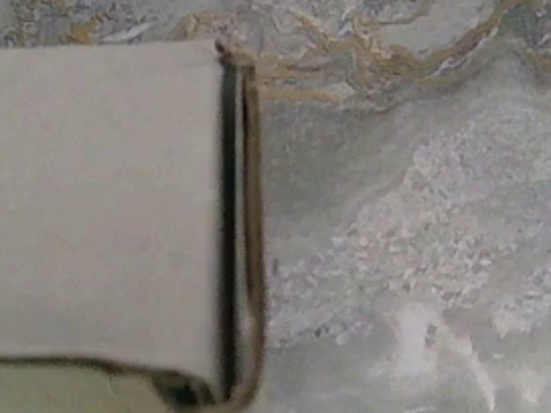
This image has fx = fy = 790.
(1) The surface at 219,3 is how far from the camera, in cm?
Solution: It's roughly 16.5 cm from the lens.
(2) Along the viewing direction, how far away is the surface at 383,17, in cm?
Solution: Approximately 17.5 cm.
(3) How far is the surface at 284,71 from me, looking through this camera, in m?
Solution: About 0.170 m from the camera.
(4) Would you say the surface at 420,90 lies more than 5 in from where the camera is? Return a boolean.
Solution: true
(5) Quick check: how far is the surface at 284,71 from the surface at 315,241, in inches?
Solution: Roughly 1.5 in in a straight line.
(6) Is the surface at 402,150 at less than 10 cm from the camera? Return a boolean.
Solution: false
